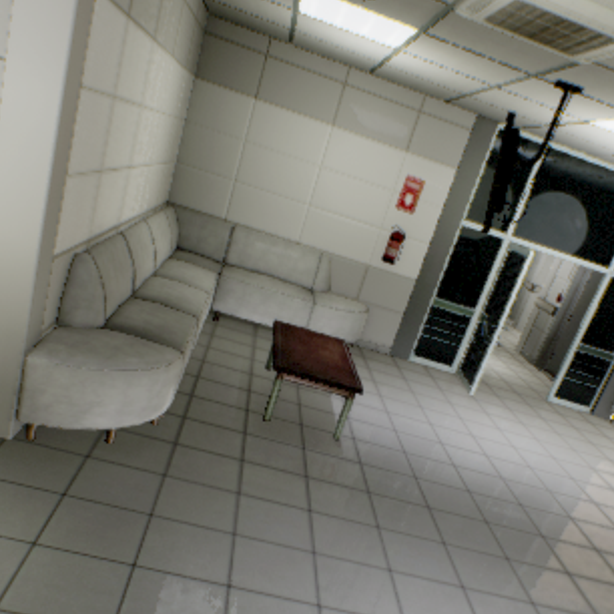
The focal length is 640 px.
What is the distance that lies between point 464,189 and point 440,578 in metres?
6.04

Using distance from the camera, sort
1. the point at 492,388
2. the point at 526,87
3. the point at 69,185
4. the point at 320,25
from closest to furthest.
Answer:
the point at 69,185, the point at 526,87, the point at 320,25, the point at 492,388

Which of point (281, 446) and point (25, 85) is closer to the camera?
point (25, 85)

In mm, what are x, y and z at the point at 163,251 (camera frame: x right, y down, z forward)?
(-1556, -539, 7255)

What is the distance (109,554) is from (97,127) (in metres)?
2.79

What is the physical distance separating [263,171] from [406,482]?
492cm

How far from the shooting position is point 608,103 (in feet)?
18.5

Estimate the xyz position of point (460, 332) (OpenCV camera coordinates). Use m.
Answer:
(2.22, 0.42, 9.30)

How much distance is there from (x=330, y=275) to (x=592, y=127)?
353cm

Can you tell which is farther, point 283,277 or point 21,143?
point 283,277

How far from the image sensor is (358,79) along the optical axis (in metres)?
8.52

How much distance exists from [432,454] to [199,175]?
4804 millimetres

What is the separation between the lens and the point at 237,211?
28.8 ft

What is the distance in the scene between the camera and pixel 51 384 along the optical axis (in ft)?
12.9

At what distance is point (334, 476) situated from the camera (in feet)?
15.9

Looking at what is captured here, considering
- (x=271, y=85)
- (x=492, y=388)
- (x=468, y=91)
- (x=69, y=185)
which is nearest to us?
(x=69, y=185)

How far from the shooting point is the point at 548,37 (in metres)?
4.27

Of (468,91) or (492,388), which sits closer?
(468,91)

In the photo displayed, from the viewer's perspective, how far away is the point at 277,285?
824cm

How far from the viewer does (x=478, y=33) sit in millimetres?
4969

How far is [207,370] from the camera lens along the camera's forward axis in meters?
6.33

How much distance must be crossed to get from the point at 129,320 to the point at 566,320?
359 inches

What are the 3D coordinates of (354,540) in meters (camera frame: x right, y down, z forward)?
(0.31, 1.54, 4.00)
